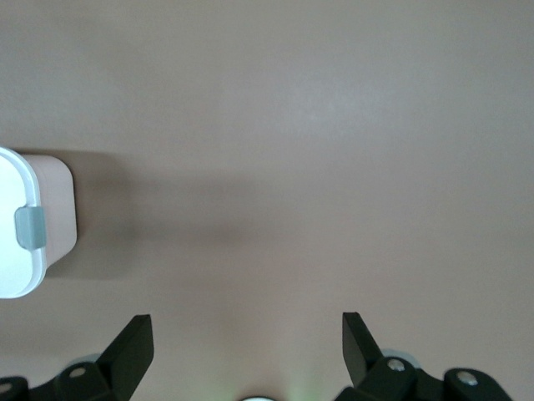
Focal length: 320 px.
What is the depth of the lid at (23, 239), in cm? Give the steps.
Actual size ≈ 21.3 cm
Edge pixels: (23, 159), (23, 295)
Apparent size = 295 − 159 = 136 px
Depth = focal length × actual size / apparent size = 320 × 21.3 / 136 = 50.1 cm
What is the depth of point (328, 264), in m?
0.644
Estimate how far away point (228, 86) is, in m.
0.578
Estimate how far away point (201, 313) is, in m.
0.670
